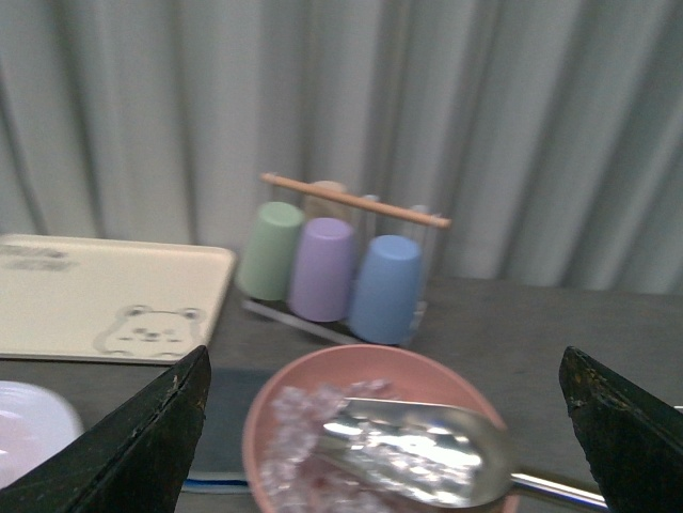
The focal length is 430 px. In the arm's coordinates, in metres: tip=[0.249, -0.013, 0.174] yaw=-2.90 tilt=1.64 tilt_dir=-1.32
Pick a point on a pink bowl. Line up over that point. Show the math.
Pink bowl: at (321, 374)
Spot straight below the gripper: below the image
Error right in the image ~ -0.005 m
Error up in the image ~ 0.226 m
Image right, in the arm's axes = (cos(yaw), sin(yaw)) = (cos(-2.90), sin(-2.90)) = (-0.971, -0.239)
Image up, in the arm's axes = (-sin(yaw), cos(yaw)) = (0.239, -0.971)
Move = error right * image right + error up * image up = -0.005 * (-0.971, -0.239) + 0.226 * (0.239, -0.971) = (0.059, -0.218) m
Goal = tip + move = (0.249, -0.013) + (0.059, -0.218) = (0.308, -0.231) m
Length of the move = sqrt(0.059**2 + (-0.218)**2) = 0.226 m
Lined up before the move (within 0.02 m)? 0.226 >= 0.02, so no
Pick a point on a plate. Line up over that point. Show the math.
Plate: at (32, 422)
Spot straight below the gripper: below the image
Error right in the image ~ -0.265 m
Error up in the image ~ 0.200 m
Image right, in the arm's axes = (cos(yaw), sin(yaw)) = (cos(-2.90), sin(-2.90)) = (-0.971, -0.239)
Image up, in the arm's axes = (-sin(yaw), cos(yaw)) = (0.239, -0.971)
Move = error right * image right + error up * image up = -0.265 * (-0.971, -0.239) + 0.200 * (0.239, -0.971) = (0.305, -0.131) m
Goal = tip + move = (0.249, -0.013) + (0.305, -0.131) = (0.554, -0.144) m
Length of the move = sqrt(0.305**2 + (-0.131)**2) = 0.332 m
Lined up before the move (within 0.02 m)? 0.332 >= 0.02, so no
